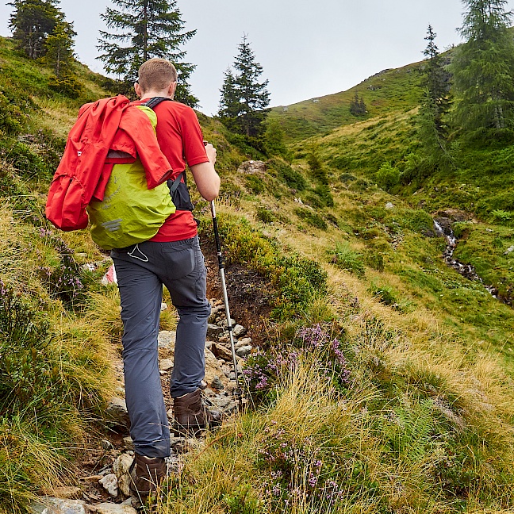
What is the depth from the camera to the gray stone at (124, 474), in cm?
334.4
